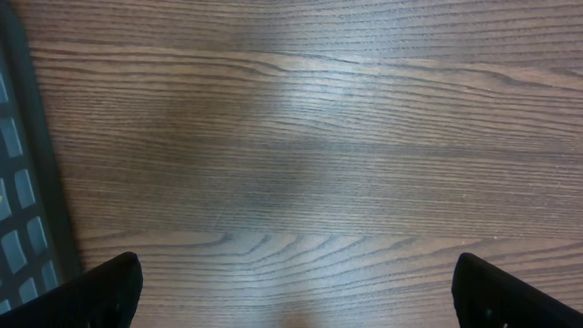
Prompt: From where this photo was taken, how far away is point (216, 160)?
Response: ~26.2 centimetres

Prompt: From this vantage point, how far off is point (268, 240)?
Response: ~28.2 centimetres

Prompt: Which one's nearer, point (136, 47) or point (269, 258)?
Response: Point (136, 47)

Prompt: Depth estimate for point (66, 62), please.
Response: ~23.8 centimetres

Prompt: From this vantage point, how far off is point (166, 141)?
Response: ~25.6 centimetres

